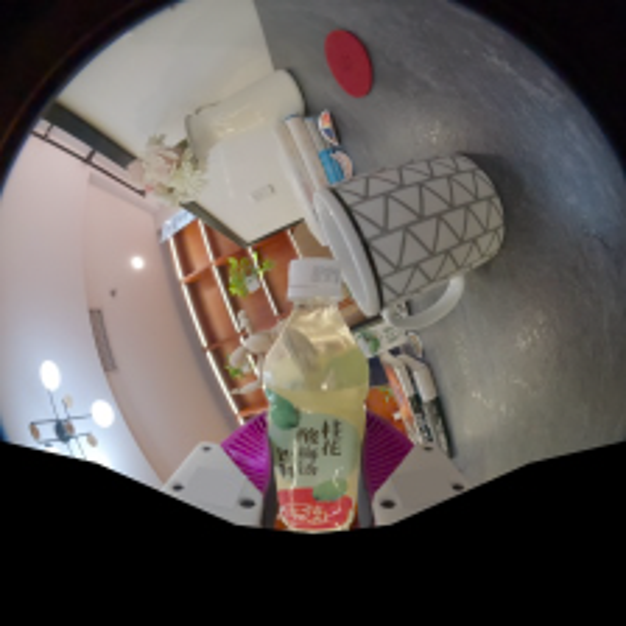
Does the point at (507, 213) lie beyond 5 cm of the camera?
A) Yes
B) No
A)

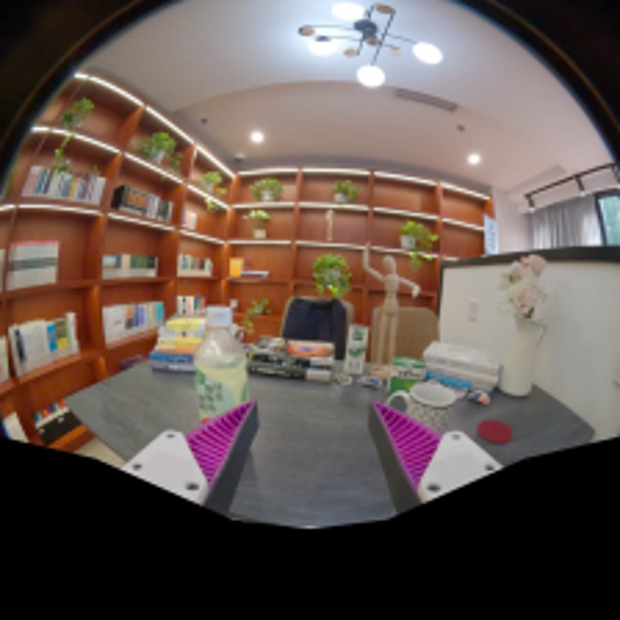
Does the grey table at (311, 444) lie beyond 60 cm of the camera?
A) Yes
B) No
B)

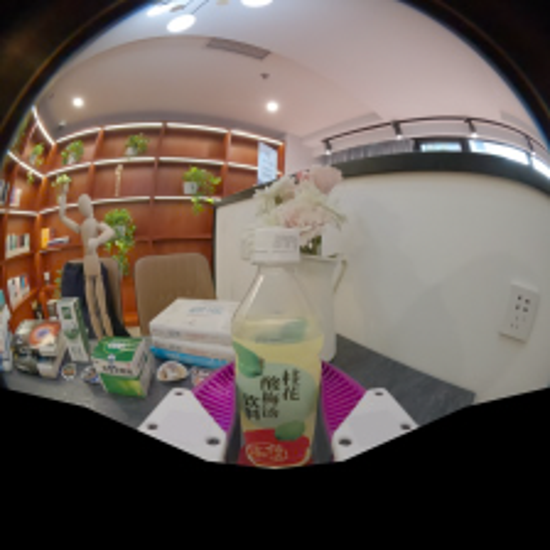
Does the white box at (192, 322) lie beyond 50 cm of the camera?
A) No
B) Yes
A)

